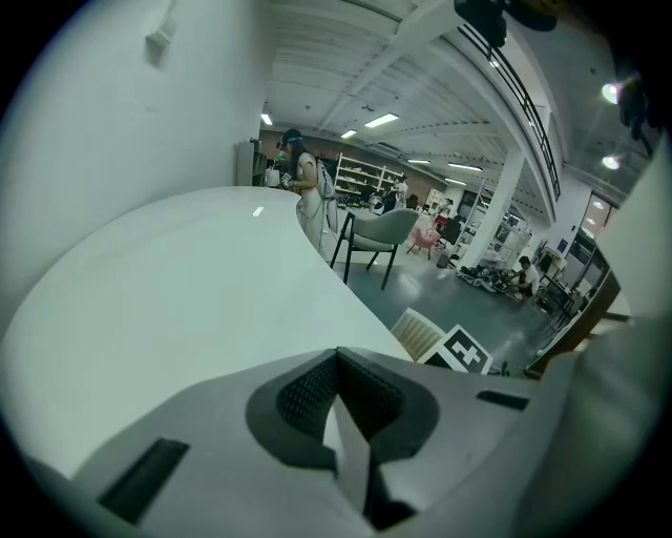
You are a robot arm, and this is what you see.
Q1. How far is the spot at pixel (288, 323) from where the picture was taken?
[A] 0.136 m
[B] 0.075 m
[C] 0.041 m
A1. A

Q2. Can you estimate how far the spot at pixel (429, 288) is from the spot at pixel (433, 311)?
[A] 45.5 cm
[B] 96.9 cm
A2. A

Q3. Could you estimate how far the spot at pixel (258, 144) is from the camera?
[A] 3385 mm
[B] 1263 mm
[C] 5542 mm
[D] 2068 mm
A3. B

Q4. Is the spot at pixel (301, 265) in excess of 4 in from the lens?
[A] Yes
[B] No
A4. A

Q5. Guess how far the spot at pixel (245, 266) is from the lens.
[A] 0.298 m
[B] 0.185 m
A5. B

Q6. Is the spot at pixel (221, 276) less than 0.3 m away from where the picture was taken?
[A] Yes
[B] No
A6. A

